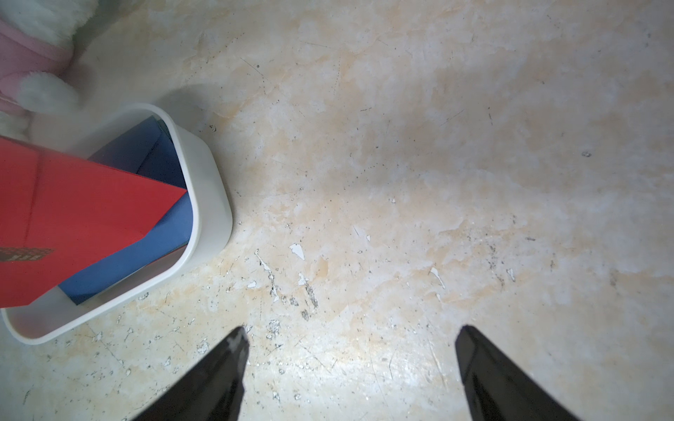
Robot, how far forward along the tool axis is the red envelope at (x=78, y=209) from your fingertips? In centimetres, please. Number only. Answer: 9.0
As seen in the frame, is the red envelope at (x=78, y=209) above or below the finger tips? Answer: Above.
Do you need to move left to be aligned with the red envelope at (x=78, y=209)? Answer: Yes.
